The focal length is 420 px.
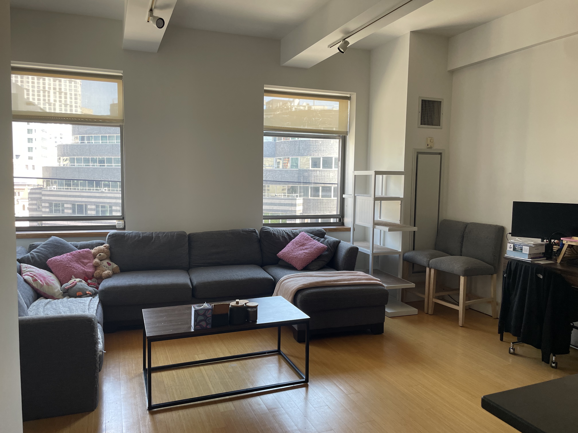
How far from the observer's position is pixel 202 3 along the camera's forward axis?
151 inches

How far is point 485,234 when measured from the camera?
430 centimetres

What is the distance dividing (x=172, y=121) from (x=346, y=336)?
9.17 ft

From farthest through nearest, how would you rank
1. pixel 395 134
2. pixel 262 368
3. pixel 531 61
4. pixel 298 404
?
pixel 395 134, pixel 531 61, pixel 262 368, pixel 298 404

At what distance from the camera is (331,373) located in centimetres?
303

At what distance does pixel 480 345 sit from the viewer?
11.8 ft

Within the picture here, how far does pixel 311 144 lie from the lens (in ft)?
17.2

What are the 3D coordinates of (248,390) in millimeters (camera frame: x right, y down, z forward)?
(-260, 1118, 2721)

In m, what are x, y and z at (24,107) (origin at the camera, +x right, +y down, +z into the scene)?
(-2.54, -1.05, 4.08)

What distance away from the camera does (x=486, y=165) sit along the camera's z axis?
4449 millimetres

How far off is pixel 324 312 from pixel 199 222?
6.01 ft

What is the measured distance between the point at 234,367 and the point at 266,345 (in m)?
0.47

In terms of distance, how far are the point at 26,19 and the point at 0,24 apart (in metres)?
3.15

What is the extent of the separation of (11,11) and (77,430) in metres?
3.71

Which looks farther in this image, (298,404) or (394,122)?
(394,122)

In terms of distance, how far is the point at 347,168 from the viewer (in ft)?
17.6

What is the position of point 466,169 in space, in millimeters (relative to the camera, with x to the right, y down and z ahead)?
(1958, -513, 4672)

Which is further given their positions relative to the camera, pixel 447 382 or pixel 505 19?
pixel 505 19

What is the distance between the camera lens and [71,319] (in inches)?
94.3

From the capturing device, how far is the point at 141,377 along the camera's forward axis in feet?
9.54

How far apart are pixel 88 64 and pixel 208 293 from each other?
2529mm

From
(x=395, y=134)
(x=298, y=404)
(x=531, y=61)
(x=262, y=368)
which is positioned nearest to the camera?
(x=298, y=404)

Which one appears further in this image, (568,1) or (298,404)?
(568,1)
